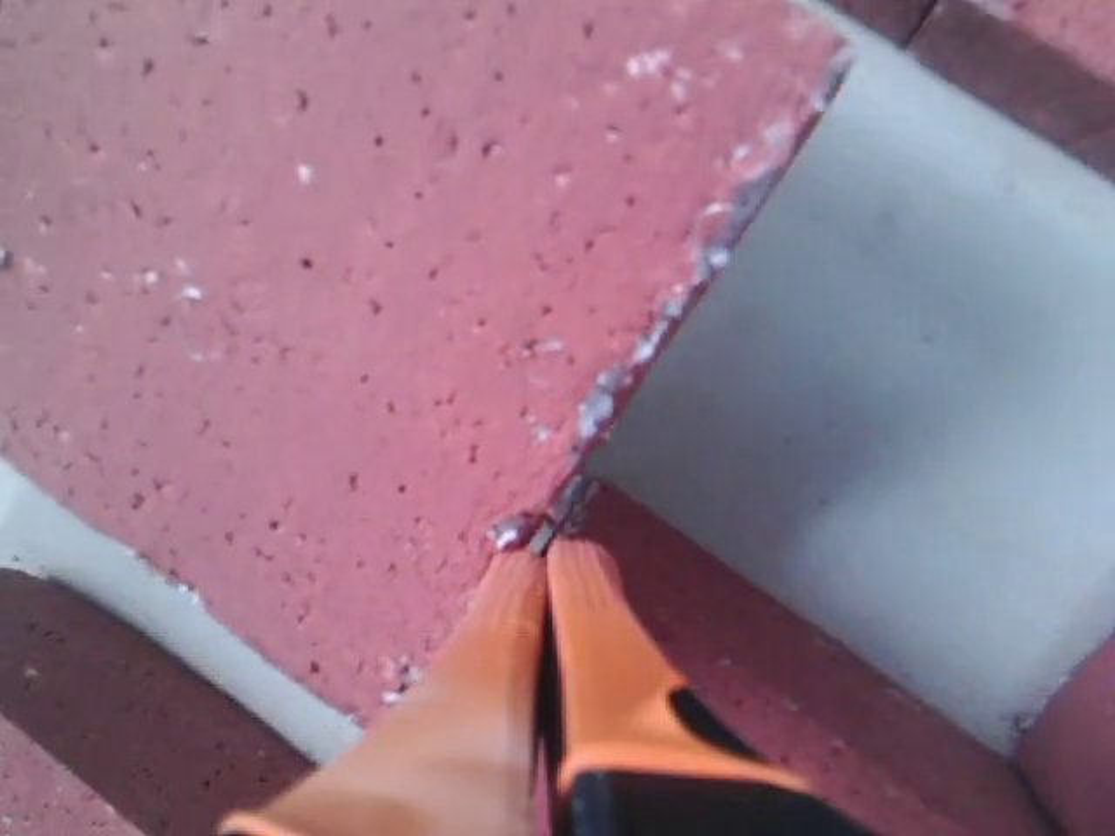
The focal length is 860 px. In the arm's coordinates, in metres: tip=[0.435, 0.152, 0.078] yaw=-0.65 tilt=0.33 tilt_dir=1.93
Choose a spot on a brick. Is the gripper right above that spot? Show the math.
Brick: pixel (354, 260)
Going straight down, the gripper lands at: (656, 447)
Offset right in the image ~ -0.034 m
Offset up in the image ~ 0.047 m
Image right, in the arm's axes = (cos(yaw), sin(yaw)) = (cos(-0.65), sin(-0.65)) = (0.796, -0.605)
Image up, in the arm's axes = (-sin(yaw), cos(yaw)) = (0.605, 0.796)
Move = offset right * image right + offset up * image up = -0.034 * (0.796, -0.605) + 0.047 * (0.605, 0.796) = (0.001, 0.058) m
Goal = tip + move = (0.435, 0.152) + (0.001, 0.058) = (0.436, 0.210) m
Length of the move = sqrt(0.001**2 + 0.058**2) = 0.058 m
Lined up (within 0.02 m)? 0.058 >= 0.02, so no
